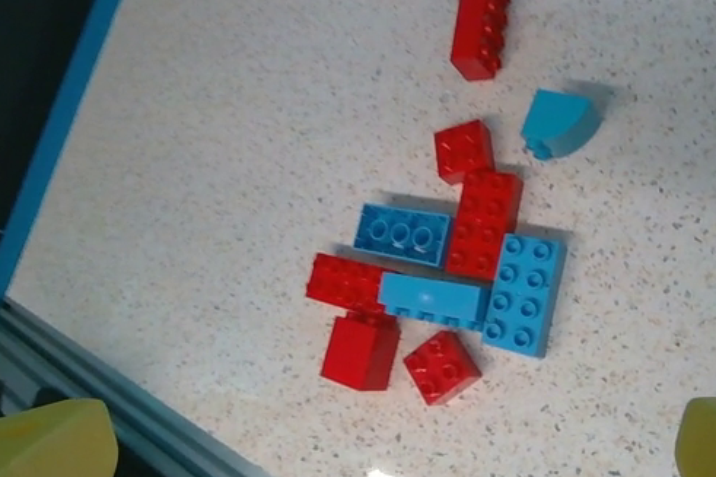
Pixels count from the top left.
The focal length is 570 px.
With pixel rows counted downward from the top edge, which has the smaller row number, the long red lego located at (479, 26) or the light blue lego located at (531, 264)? The long red lego.
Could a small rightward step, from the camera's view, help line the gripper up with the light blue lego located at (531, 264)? Yes.
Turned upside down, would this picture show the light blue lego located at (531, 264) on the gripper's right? No.
